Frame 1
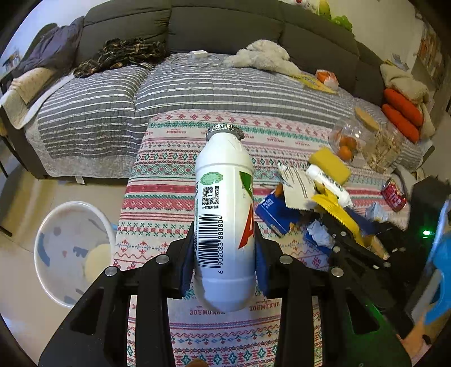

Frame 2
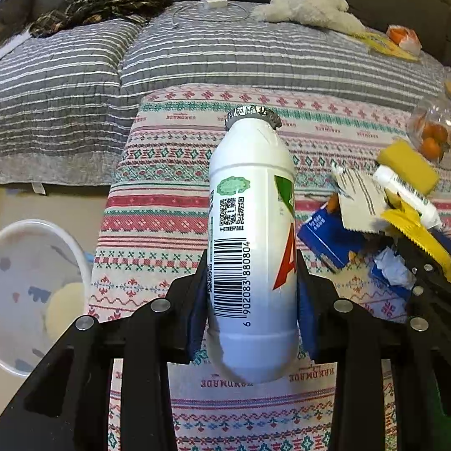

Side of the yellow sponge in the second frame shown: right.
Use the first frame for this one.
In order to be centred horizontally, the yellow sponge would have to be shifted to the left.
